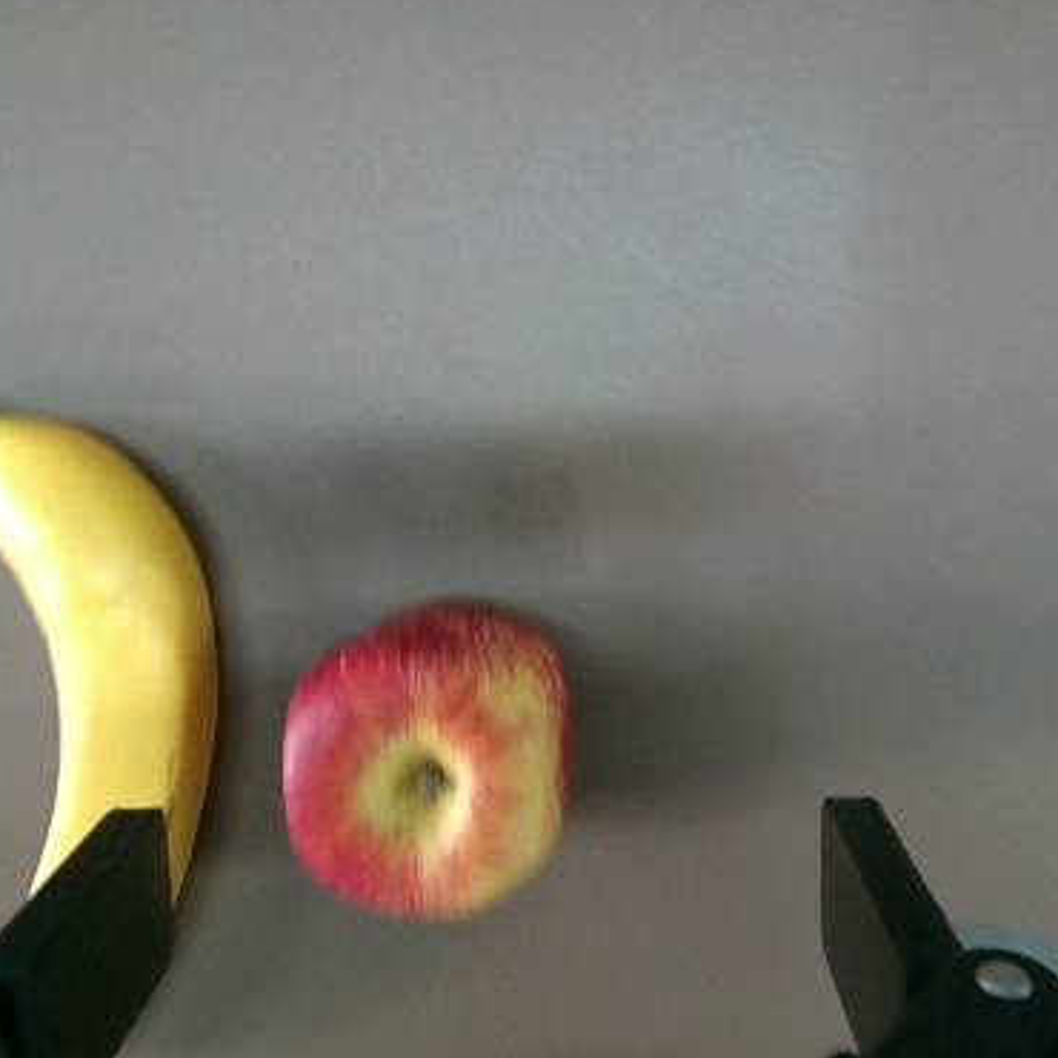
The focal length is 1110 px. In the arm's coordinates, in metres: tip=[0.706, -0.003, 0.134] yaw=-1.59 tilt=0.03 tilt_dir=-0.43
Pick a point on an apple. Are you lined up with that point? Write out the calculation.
Apple: at (427, 733)
Going straight down, the gripper lands at: (530, 604)
Error right in the image ≈ -0.022 m
Error up in the image ≈ -0.016 m
Image right, in the arm's axes = (cos(yaw), sin(yaw)) = (cos(-1.59), sin(-1.59)) = (-0.019, -1.000)
Image up, in the arm's axes = (-sin(yaw), cos(yaw)) = (1.000, -0.019)
Move = error right × image right + error up × image up = -0.022 × (-0.019, -1.000) + (-0.016) × (1.000, -0.019) = (-0.016, 0.022) m
Target = tip + move = (0.706, -0.003) + (-0.016, 0.022) = (0.690, 0.019) m
Length of the move = √((-0.016)² + 0.022²) = 0.027 m
Lined up (within 0.02 m)? 0.027 ≥ 0.02, so no
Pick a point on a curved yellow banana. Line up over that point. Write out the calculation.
Curved yellow banana: at (95, 547)
Going straight down, the gripper lands at: (530, 604)
Error right in the image ≈ -0.107 m
Error up in the image ≈ 0.024 m
Image right, in the arm's axes = (cos(yaw), sin(yaw)) = (cos(-1.59), sin(-1.59)) = (-0.019, -1.000)
Image up, in the arm's axes = (-sin(yaw), cos(yaw)) = (1.000, -0.019)
Move = error right × image right + error up × image up = -0.107 × (-0.019, -1.000) + 0.024 × (1.000, -0.019) = (0.026, 0.107) m
Target = tip + move = (0.706, -0.003) + (0.026, 0.107) = (0.732, 0.104) m
Length of the move = √(0.026² + 0.107²) = 0.110 m
Lined up to begin with (within 0.02 m)? 0.110 ≥ 0.02, so no
